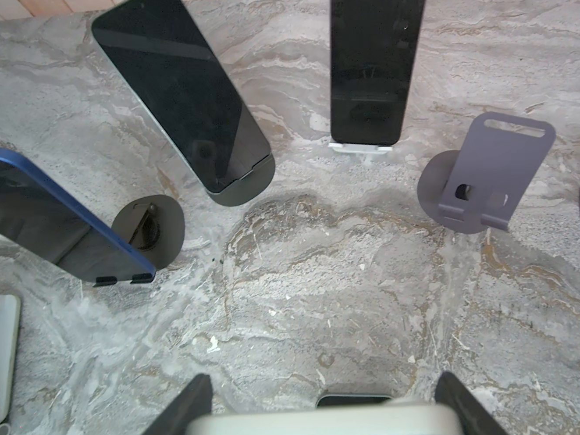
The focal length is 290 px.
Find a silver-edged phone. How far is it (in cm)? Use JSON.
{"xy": [322, 431], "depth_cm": 7.0}
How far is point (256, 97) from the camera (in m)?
0.361
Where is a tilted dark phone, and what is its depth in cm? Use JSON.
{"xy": [181, 91], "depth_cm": 24.0}
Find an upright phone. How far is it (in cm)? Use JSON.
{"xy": [376, 55], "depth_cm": 24.3}
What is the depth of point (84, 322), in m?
0.290
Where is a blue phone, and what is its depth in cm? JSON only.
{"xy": [36, 218], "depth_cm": 19.5}
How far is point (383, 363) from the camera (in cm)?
25.6
